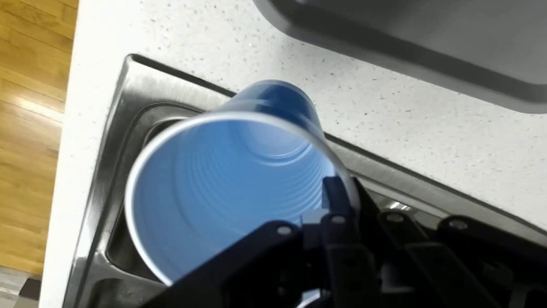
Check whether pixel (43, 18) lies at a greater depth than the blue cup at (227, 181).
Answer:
Yes.
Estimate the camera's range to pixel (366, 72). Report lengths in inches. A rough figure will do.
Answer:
12 in.
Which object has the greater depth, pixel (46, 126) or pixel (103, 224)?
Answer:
Pixel (46, 126).
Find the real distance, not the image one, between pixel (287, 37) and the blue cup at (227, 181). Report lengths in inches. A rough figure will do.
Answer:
5 in.
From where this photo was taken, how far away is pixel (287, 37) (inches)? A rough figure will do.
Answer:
12 in.
